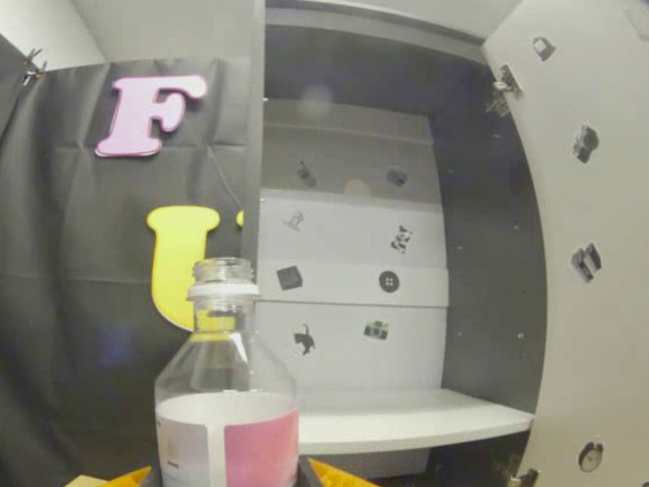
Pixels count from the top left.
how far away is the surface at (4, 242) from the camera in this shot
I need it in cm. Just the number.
61.9

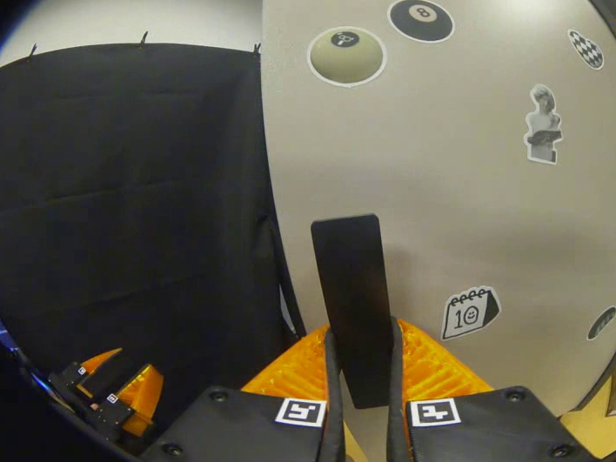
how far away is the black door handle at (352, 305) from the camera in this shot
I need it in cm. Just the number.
12.0

